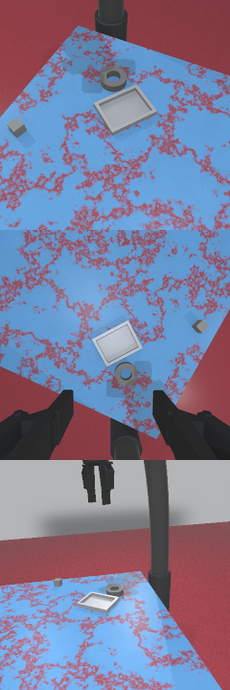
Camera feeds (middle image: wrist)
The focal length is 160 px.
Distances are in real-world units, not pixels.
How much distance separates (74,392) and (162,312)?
12.91 inches

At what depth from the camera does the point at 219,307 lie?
433 millimetres

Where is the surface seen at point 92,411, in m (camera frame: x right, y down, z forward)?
(-0.172, 0.512, 1.223)

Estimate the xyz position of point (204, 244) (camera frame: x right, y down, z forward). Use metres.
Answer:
(0.234, -0.261, 0.415)

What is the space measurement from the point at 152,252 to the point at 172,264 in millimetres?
60

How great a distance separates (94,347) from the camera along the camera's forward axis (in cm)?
43.3

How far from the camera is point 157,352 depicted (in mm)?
440

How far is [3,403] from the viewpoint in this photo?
119.5 cm

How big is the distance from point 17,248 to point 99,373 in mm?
381

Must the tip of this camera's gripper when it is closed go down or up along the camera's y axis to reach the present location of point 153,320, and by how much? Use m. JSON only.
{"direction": "up", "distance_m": 0.112}

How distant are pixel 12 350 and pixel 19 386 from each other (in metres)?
0.922

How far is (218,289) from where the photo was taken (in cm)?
42.7

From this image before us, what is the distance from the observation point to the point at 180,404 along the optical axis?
123.9 cm

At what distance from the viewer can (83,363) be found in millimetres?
436

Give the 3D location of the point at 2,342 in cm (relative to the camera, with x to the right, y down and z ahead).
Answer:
(-29.9, -0.6, 42.4)

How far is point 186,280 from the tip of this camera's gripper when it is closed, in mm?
413

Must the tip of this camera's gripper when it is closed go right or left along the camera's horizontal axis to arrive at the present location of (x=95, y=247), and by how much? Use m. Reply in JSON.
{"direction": "left", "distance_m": 0.048}

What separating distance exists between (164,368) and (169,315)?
145 mm

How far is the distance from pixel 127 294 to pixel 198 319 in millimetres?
205

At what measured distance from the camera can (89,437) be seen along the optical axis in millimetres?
1244

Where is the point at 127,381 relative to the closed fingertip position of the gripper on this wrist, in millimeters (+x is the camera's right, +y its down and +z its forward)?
(36, 52, 297)

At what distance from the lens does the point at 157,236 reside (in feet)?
1.342
